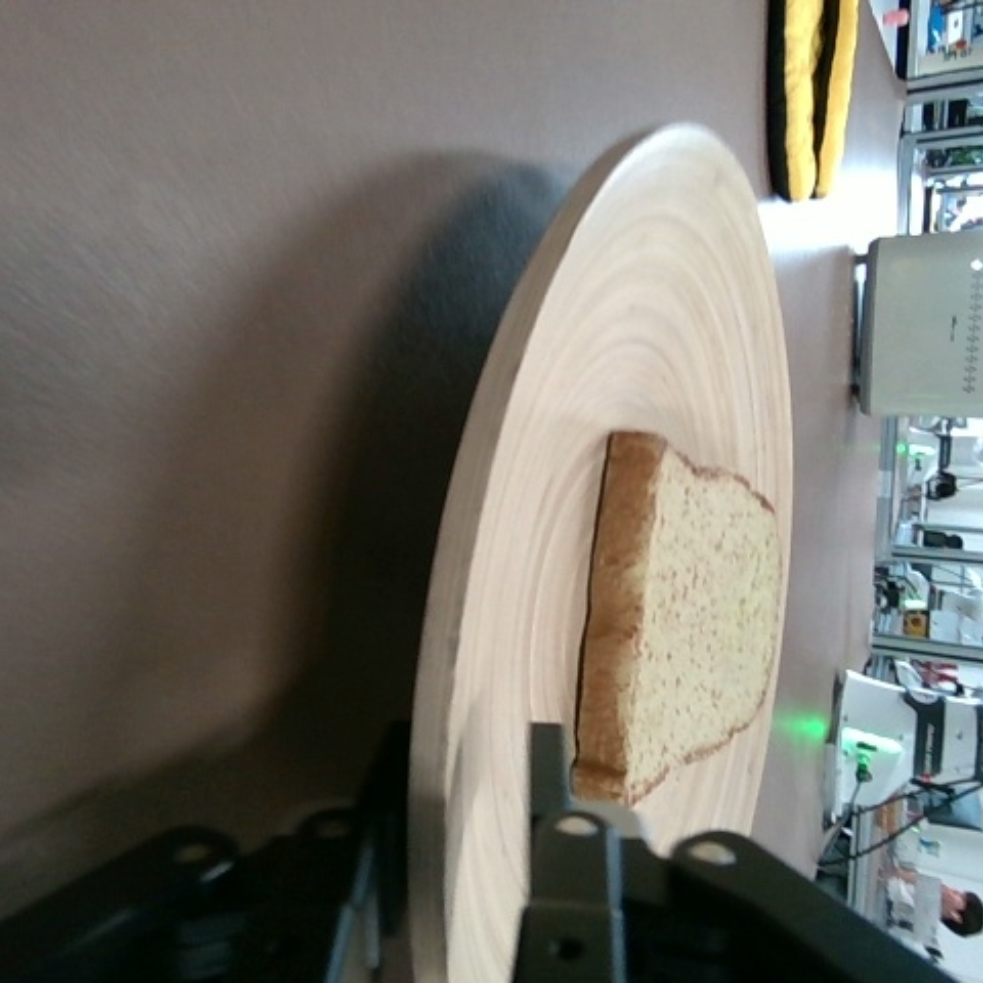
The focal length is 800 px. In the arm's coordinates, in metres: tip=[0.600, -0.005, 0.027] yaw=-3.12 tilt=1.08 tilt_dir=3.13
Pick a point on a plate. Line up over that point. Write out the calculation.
Plate: pixel (644, 308)
Going straight down, the gripper lands at: (469, 798)
Gap right in the picture ~ 0.104 m
Gap up in the picture ~ 0.110 m
Picture right, in the arm's axes = (cos(yaw), sin(yaw)) = (cos(-3.12), sin(-3.12)) = (-1.000, -0.022)
Picture up, in the arm's axes = (-sin(yaw), cos(yaw)) = (0.022, -1.000)
Move = gap right * picture right + gap up * picture up = 0.104 * (-1.000, -0.022) + 0.110 * (0.022, -1.000) = (-0.102, -0.112) m
New position = tip + move = (0.600, -0.005) + (-0.102, -0.112) = (0.498, -0.117) m
Length of the move = sqrt((-0.102)**2 + (-0.112)**2) = 0.151 m
Already lined up (within 0.02 m)? 0.151 >= 0.02, so no
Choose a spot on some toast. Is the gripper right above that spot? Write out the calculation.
Toast: pixel (695, 615)
Going straight down, the gripper lands at: (469, 798)
Gap right in the picture ~ 0.144 m
Gap up in the picture ~ 0.005 m
Picture right, in the arm's axes = (cos(yaw), sin(yaw)) = (cos(-3.12), sin(-3.12)) = (-1.000, -0.022)
Picture up, in the arm's axes = (-sin(yaw), cos(yaw)) = (0.022, -1.000)
Move = gap right * picture right + gap up * picture up = 0.144 * (-1.000, -0.022) + 0.005 * (0.022, -1.000) = (-0.144, -0.008) m
New position = tip + move = (0.600, -0.005) + (-0.144, -0.008) = (0.456, -0.013) m
Length of the move = sqrt((-0.144)**2 + (-0.008)**2) = 0.144 m
Lined up (within 0.02 m)? 0.144 >= 0.02, so no
